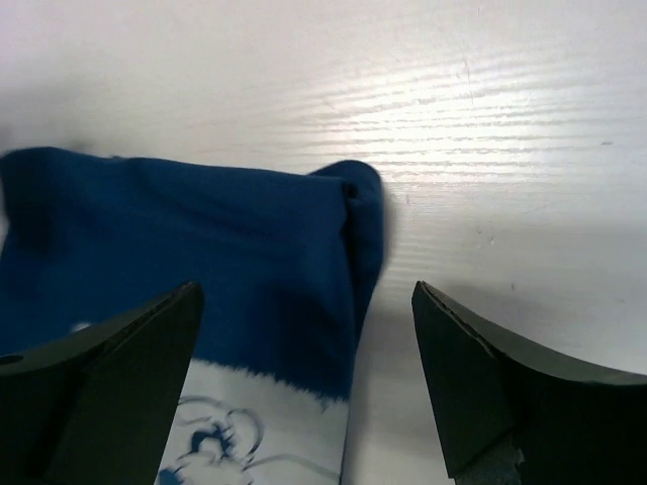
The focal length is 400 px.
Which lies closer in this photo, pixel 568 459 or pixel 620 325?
pixel 568 459

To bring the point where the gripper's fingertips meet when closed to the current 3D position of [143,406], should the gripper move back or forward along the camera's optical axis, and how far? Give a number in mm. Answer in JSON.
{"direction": "back", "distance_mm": 48}

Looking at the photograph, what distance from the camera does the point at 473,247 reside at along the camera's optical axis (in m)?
0.18

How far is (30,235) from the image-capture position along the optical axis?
0.759 feet

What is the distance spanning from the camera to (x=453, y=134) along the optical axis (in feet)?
0.57

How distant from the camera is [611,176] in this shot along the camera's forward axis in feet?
0.51

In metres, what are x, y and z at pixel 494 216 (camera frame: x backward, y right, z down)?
(-0.172, 0.074, -0.014)

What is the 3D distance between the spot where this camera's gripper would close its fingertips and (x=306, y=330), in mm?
49

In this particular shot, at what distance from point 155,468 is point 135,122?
0.19 meters

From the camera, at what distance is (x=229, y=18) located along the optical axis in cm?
20.2

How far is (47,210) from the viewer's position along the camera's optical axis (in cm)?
22.3

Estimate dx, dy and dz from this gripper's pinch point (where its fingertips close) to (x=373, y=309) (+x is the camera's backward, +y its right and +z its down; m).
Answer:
(-0.046, 0.031, 0.014)

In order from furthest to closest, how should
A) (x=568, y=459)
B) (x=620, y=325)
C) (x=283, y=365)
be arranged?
1. (x=283, y=365)
2. (x=620, y=325)
3. (x=568, y=459)

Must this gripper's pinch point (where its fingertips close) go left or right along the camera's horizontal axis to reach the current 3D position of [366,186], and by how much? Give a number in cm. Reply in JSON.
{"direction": "right", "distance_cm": 2.6}

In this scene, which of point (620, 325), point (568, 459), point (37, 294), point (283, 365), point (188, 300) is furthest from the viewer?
point (37, 294)

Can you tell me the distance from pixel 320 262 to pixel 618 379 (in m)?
0.13

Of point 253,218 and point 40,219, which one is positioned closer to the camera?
point 253,218

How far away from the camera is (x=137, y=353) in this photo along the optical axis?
0.10 meters

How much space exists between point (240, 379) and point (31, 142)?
0.21 metres

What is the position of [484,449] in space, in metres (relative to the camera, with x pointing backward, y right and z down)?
(-0.085, 0.035, 0.044)

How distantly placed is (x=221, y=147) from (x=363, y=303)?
0.367 ft

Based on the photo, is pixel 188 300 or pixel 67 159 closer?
pixel 188 300

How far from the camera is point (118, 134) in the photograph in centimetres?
23.6

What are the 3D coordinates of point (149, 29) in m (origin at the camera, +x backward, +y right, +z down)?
(-0.220, -0.098, -0.123)

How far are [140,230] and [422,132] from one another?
0.16 meters

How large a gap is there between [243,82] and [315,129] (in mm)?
48

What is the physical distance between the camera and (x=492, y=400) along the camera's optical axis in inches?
3.22
